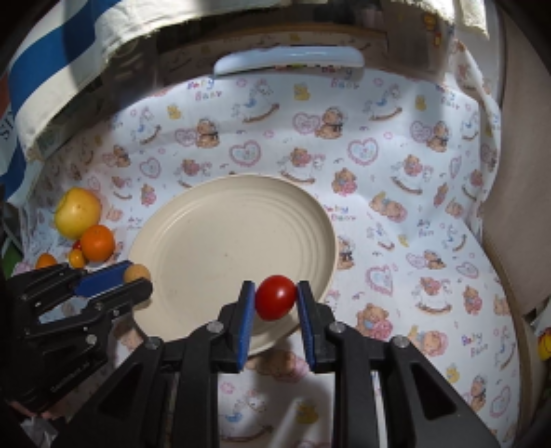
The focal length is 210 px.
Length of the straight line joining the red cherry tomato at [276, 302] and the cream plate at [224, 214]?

0.136 m

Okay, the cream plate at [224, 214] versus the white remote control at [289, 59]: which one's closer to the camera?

The white remote control

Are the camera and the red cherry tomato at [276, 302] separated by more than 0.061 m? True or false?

True

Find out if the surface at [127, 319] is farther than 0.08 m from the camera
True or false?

True

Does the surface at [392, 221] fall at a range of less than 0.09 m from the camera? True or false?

False

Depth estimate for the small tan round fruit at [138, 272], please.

0.136 m

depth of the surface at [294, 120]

0.190 m

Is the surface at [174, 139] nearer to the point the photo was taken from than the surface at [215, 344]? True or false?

False

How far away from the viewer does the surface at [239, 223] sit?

0.212 m

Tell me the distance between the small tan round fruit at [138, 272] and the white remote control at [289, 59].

0.213 m

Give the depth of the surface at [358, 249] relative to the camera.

0.186 m

